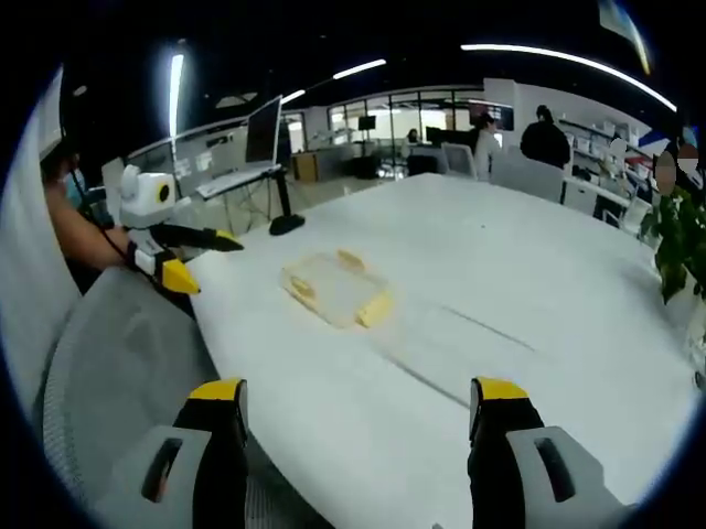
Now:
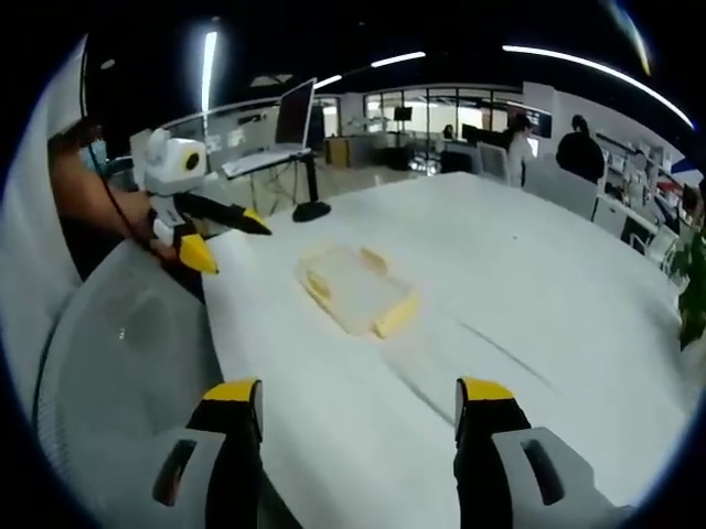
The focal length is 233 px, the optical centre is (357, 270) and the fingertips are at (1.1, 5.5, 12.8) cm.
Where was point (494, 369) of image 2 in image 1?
[481, 345]
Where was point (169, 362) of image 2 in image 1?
[166, 370]
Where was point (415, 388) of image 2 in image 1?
[407, 368]
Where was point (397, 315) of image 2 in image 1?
[377, 307]
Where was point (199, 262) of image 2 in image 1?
[181, 285]
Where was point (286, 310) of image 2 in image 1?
[271, 314]
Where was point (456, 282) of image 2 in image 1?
[431, 272]
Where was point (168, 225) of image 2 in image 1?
[148, 254]
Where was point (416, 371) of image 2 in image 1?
[404, 354]
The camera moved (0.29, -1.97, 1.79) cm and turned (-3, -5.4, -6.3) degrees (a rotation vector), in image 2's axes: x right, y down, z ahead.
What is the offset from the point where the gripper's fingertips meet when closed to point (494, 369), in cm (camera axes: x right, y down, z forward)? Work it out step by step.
In image 1: (481, 345)
Lens distortion: too large to triangulate
Depth ≈ 20.4 cm
Right of the camera ≈ 14.9 cm
Down from the camera ≈ 10.7 cm
Offset = (right, down, depth) - fingertips = (14.9, 10.7, 20.4) - (1.1, 5.5, 12.8) = (13.8, 5.2, 7.6) cm
Between the fingers? no
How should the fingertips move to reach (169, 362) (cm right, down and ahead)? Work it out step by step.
In image 1: (166, 370)
Lens distortion: too large to triangulate
Depth ≈ 18.3 cm
Right of the camera ≈ -21.2 cm
Down from the camera ≈ 10.3 cm
Offset = (right, down, depth) - fingertips = (-21.2, 10.3, 18.3) - (1.1, 5.5, 12.8) = (-22.3, 4.8, 5.5) cm
Between the fingers? no
